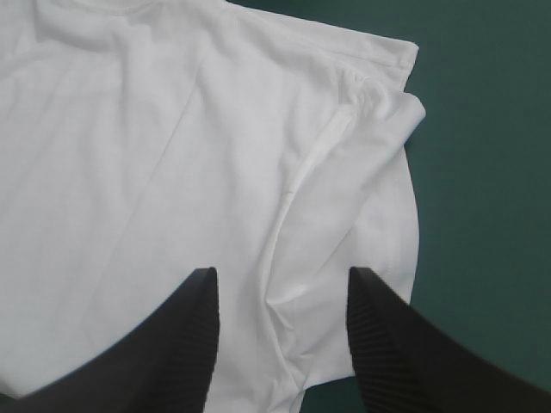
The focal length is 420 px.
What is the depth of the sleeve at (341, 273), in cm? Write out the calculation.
True size: about 21.7 cm
Edge pixels: (318, 383), (382, 83)
Size in pixels = sqrt((382 - 318)^2 + (383 - 83)^2) = 307 px
Depth = focal length * true size / size in pixels = 420 * 21.7 / 307 = 29.7 cm
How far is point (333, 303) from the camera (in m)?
0.267
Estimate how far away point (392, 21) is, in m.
0.348
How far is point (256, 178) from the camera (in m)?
0.308
